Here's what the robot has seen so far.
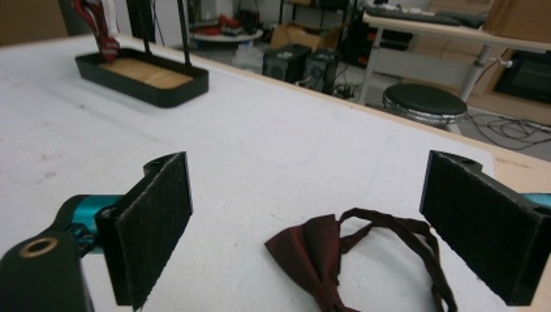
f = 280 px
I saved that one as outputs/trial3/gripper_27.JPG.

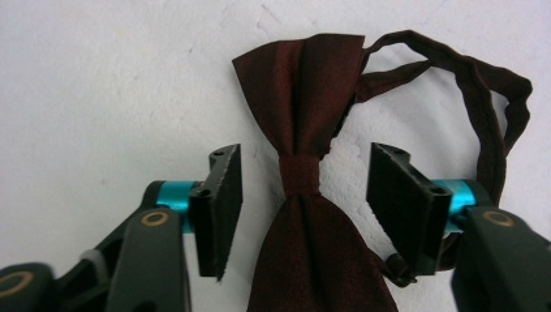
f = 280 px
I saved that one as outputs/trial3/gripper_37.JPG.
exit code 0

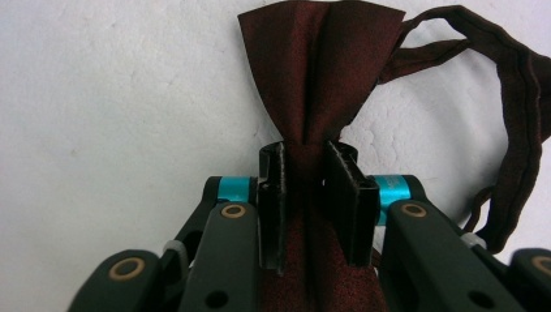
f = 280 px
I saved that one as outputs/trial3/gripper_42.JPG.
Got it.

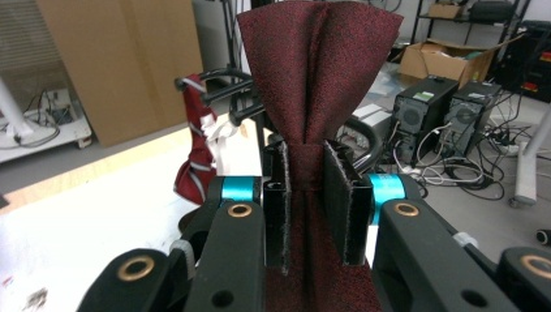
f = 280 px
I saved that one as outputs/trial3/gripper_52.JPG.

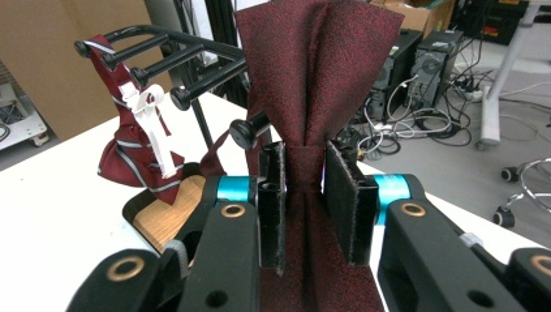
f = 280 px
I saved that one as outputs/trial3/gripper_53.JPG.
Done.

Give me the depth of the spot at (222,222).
6.3cm.
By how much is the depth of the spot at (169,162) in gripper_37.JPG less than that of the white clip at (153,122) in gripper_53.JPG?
12.5cm.
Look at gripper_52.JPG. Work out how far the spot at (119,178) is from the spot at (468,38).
298.2cm.
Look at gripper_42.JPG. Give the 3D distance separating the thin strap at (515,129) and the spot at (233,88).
10.8cm.
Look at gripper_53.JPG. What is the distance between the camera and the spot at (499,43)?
206.0cm.
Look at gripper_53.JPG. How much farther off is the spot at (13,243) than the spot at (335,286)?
22.7cm.
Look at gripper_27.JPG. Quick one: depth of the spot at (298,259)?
19.7cm.
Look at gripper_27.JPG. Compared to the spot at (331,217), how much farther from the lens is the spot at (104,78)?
20.3cm.
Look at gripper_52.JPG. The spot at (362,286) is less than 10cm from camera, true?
Yes.
